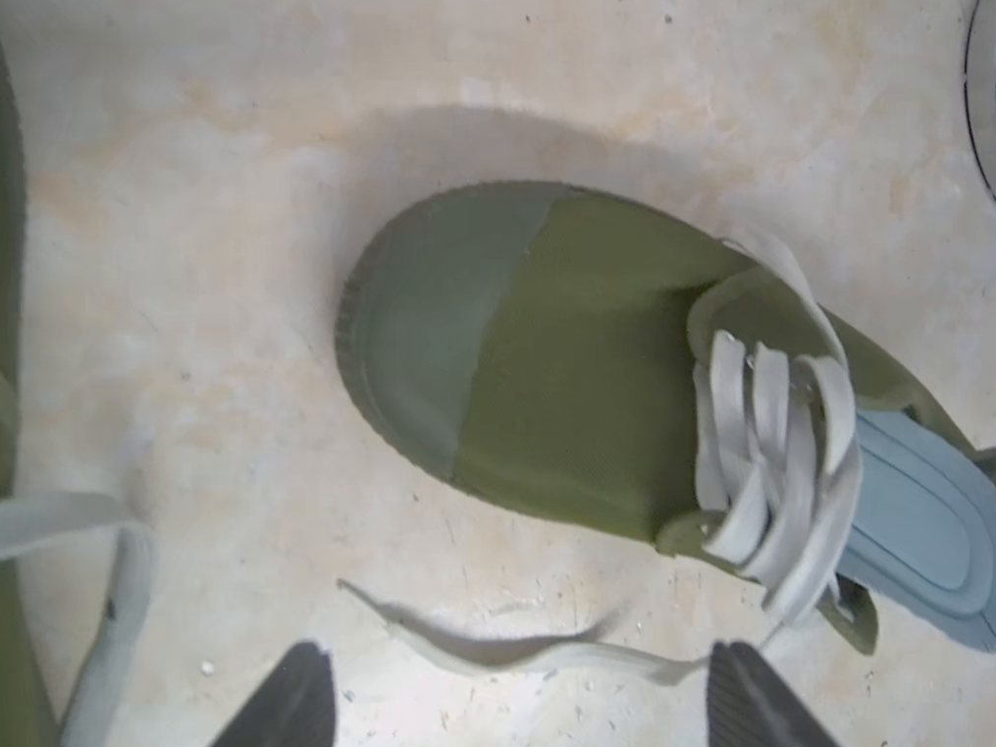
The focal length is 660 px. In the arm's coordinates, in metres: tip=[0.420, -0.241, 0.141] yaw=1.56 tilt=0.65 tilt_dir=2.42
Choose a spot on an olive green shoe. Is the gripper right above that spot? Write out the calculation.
Olive green shoe: pixel (607, 369)
Going straight down, the gripper lands at: (323, 466)
Offset right in the picture ~ 0.073 m
Offset up in the picture ~ 0.030 m
Picture right, in the arm's axes = (cos(yaw), sin(yaw)) = (cos(1.56), sin(1.56)) = (0.011, 1.000)
Picture up, in the arm's axes = (-sin(yaw), cos(yaw)) = (-1.000, 0.011)
Move = offset right * picture right + offset up * picture up = 0.073 * (0.011, 1.000) + 0.030 * (-1.000, 0.011) = (-0.029, 0.073) m
Target = tip + move = (0.420, -0.241) + (-0.029, 0.073) = (0.391, -0.168) m
Distance to move = sqrt((-0.029)**2 + 0.073**2) = 0.079 m
Lined up (within 0.02 m)? 0.079 >= 0.02, so no
